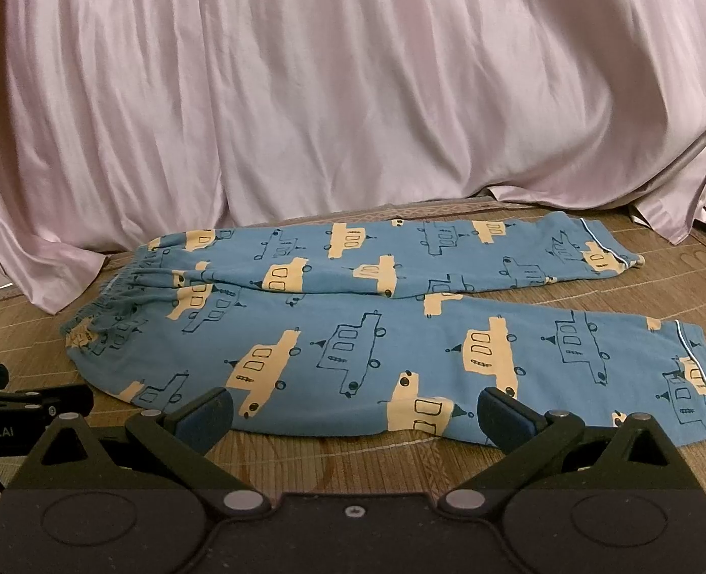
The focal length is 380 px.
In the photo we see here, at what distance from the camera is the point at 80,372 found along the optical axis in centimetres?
28.6

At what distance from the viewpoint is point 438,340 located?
0.970 ft

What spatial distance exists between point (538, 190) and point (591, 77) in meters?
0.200

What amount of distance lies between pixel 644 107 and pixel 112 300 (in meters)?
0.704

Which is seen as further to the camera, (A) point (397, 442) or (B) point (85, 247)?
(B) point (85, 247)

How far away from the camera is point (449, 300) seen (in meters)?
0.338

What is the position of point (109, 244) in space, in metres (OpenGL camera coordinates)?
(-0.385, 0.070, -0.504)

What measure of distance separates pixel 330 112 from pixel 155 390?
40.2cm

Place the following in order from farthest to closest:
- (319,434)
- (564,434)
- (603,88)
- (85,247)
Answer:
(85,247) > (603,88) > (319,434) > (564,434)

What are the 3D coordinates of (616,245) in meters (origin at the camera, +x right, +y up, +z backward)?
(0.339, 0.057, -0.398)

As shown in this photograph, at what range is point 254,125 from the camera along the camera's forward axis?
0.466m

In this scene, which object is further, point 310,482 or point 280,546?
point 310,482

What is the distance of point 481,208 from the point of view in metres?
0.514

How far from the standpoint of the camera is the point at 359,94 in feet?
1.535

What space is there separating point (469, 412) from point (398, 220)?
31.8 centimetres

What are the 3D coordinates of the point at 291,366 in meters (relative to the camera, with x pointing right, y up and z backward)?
(-0.047, -0.061, -0.282)

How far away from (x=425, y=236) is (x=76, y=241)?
20.77 inches

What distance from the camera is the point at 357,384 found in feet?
0.857

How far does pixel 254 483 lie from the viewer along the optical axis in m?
0.197

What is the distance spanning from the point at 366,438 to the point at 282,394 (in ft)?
0.230

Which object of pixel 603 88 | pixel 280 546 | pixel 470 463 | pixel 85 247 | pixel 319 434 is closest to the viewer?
pixel 280 546

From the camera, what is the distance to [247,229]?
51.6 centimetres

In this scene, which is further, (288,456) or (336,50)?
(336,50)
